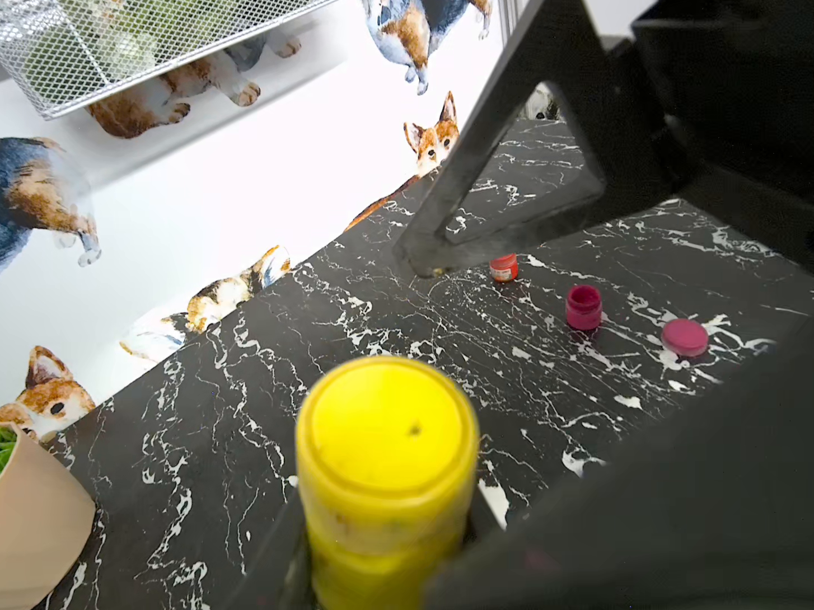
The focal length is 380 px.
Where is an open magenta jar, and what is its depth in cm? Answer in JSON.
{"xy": [582, 308], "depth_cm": 38.0}
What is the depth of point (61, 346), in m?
0.539
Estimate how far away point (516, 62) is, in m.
0.084
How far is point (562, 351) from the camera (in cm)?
38.1
